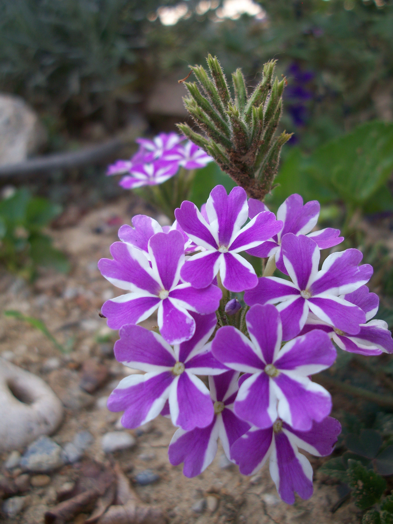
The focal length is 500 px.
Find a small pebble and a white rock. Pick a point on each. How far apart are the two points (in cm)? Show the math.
Small pebble: pixel (42, 456), depth ≈ 13.3 cm
White rock: pixel (117, 441), depth ≈ 14.0 cm
Offset in the image plane ≈ 1.9 cm
Depth offset = 14.0 - 13.3 = 0.7 cm
Distance = sqrt(offset in the image plane^2 + depth offset^2) = sqrt(1.9^2 + 0.7^2) = 2.0 cm
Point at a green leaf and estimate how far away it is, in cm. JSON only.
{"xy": [36, 325], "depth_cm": 16.0}
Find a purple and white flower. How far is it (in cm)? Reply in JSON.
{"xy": [313, 286], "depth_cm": 9.8}
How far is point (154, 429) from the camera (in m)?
0.144
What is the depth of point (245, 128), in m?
0.108
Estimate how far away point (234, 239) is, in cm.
10.1
